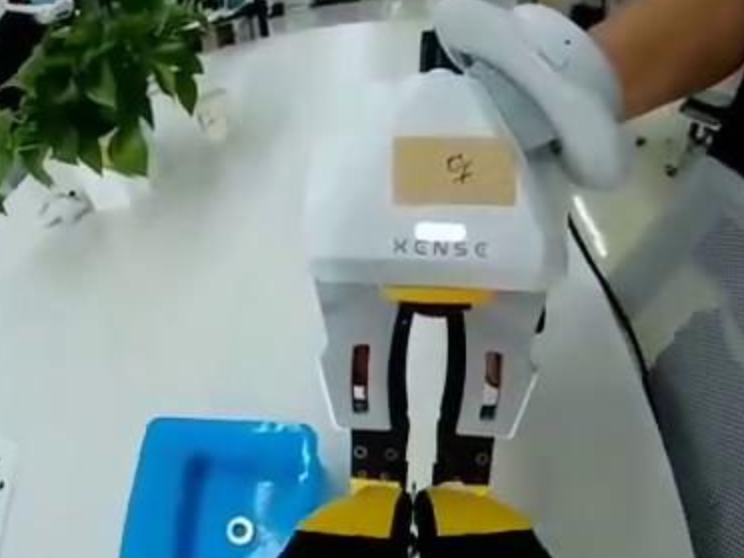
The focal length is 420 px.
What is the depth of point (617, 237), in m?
1.585
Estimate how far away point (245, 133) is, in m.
0.666
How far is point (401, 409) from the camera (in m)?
0.166
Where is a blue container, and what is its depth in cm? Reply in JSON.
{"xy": [223, 495], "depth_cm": 25.4}
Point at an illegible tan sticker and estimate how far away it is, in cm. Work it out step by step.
Position in the image: (439, 171)
Opposite edges: (393, 171), (515, 171)
Size in pixels = 515 − 393 = 122 px
Real size ≈ 2.6 cm
Distance from the camera = focal length × real size ÷ size in pixels = 420 × 2.6 ÷ 122 = 9.0 cm
